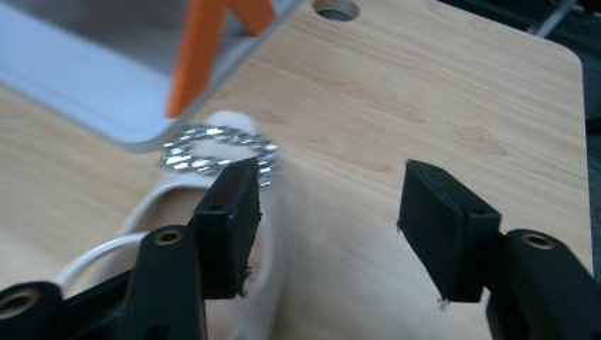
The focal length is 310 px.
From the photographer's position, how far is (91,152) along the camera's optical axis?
0.200 metres

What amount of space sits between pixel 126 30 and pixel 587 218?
378 millimetres

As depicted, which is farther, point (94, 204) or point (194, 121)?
point (194, 121)

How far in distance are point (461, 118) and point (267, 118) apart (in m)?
0.159

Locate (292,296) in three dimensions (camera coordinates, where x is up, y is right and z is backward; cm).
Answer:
(-6.9, -0.4, -16.7)

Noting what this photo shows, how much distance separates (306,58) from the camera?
0.271 m

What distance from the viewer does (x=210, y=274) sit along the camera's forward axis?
0.245 ft

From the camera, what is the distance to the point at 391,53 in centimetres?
28.9

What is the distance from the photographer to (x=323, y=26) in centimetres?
30.0

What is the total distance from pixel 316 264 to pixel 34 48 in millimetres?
262

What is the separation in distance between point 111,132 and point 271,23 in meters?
0.168

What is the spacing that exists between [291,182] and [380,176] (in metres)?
0.063

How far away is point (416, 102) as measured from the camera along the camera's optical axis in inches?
10.13

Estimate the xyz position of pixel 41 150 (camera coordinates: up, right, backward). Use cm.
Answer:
(1.2, -16.6, -19.7)

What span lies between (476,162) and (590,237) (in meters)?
0.084

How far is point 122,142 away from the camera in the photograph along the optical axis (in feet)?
0.640

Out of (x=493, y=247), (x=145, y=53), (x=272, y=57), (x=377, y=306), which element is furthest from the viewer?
(x=272, y=57)

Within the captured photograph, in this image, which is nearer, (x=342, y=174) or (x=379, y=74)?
(x=342, y=174)

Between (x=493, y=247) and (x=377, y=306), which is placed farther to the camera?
(x=377, y=306)

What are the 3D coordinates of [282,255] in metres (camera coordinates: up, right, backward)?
(-0.050, -0.010, -0.178)

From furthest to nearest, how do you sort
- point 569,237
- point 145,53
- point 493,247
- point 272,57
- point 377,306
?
point 272,57 > point 145,53 > point 569,237 > point 377,306 > point 493,247

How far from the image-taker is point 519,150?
0.241 metres

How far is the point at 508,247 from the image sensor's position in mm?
68
